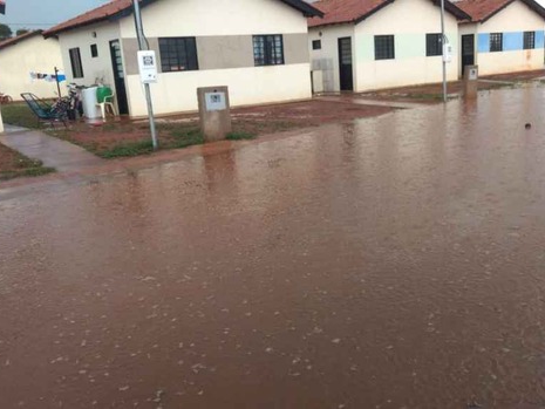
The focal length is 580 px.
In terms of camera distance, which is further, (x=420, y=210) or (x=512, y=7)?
(x=512, y=7)

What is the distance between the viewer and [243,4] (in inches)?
843

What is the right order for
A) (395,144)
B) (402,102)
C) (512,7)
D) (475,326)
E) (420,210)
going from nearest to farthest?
(475,326)
(420,210)
(395,144)
(402,102)
(512,7)

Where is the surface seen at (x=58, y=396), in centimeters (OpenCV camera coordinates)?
(-124, 112, 348)

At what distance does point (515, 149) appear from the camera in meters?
10.0

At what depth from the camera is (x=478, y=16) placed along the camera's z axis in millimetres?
33449

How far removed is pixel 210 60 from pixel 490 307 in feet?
60.0

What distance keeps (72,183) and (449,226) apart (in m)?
6.44

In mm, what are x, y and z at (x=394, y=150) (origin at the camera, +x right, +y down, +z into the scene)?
(2296, -1016, 10887)

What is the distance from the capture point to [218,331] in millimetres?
4097

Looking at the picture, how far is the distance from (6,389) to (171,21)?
17951 millimetres

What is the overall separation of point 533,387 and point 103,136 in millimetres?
13653

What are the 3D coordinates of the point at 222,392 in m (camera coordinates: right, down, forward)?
(-0.29, 1.08, 3.38)

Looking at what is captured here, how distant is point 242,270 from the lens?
5198mm

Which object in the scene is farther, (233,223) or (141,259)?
(233,223)

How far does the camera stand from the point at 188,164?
10.9m

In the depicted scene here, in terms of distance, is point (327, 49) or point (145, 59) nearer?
point (145, 59)

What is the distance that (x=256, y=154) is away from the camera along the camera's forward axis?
11.6 metres

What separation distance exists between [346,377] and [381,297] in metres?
1.14

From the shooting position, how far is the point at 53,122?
19.0m

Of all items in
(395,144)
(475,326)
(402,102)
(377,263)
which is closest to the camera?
(475,326)

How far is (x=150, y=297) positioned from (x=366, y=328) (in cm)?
182

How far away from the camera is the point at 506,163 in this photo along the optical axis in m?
8.87
